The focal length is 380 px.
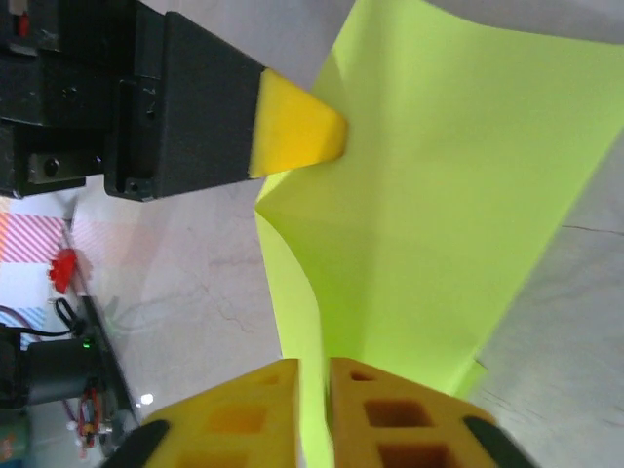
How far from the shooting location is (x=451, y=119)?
0.142 meters

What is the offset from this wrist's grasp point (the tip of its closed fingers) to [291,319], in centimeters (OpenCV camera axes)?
(-1.0, 0.8, 10.5)

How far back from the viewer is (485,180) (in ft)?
0.433

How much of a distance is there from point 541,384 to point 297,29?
0.676 feet

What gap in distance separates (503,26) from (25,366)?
45.7 centimetres

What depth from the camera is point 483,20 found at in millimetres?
137

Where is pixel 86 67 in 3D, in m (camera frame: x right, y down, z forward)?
(-0.066, -0.050, 0.112)

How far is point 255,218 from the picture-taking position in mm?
228

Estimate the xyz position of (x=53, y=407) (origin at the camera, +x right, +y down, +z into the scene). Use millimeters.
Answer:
(-385, 260, 574)

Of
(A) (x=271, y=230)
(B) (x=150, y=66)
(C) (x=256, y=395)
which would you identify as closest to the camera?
(C) (x=256, y=395)

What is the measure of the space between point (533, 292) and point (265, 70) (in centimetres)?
10.9

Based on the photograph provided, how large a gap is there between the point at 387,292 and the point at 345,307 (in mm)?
24

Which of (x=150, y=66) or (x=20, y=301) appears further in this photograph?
(x=20, y=301)

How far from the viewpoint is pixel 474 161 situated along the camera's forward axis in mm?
135

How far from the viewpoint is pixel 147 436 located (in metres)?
0.060

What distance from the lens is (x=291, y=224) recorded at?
202mm

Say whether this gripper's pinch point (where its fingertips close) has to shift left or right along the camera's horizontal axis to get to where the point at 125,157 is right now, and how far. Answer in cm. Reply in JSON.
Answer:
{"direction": "left", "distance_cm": 6.5}

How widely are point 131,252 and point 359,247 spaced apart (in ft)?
0.970

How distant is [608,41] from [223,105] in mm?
115

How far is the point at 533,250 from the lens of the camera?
0.120m

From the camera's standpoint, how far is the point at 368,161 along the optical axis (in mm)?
170

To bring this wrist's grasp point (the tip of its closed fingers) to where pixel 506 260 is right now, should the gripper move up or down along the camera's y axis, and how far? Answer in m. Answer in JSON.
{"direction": "up", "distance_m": 0.027}

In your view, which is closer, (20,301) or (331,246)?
(331,246)

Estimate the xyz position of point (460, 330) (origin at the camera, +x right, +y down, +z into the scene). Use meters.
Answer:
(0.054, 0.033, 0.134)

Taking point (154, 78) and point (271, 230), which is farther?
point (271, 230)

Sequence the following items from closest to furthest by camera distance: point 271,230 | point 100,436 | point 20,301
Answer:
point 271,230 < point 100,436 < point 20,301

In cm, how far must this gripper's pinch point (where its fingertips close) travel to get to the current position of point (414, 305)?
6.8
